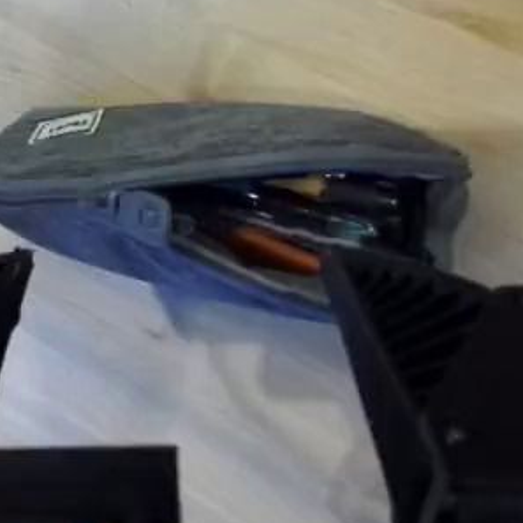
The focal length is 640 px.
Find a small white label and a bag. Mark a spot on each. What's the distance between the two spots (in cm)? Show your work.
Small white label: at (81, 122), depth ≈ 31.6 cm
Bag: at (97, 189), depth ≈ 25.9 cm
Gap in the image plane ≈ 3.7 cm
Depth gap = 31.6 - 25.9 = 5.7 cm
Straight-line distance = sqrt(gap in the image plane^2 + depth gap^2) = sqrt(3.7^2 + 5.7^2) = 6.8 cm
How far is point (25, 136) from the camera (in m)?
0.320
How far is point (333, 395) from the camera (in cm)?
33.3
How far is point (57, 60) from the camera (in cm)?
36.6
